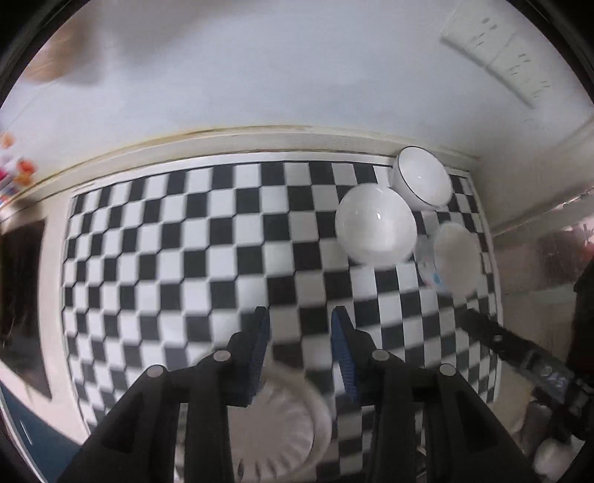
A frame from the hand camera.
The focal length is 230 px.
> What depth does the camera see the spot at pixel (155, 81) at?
19.0 cm.
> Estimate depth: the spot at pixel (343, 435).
24.3 cm.
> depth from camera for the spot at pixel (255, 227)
31.1 cm.
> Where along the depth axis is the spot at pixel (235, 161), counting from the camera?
34.5 cm.
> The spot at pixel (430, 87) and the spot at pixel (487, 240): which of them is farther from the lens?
The spot at pixel (487, 240).
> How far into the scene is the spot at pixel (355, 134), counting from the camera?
33.0 cm.
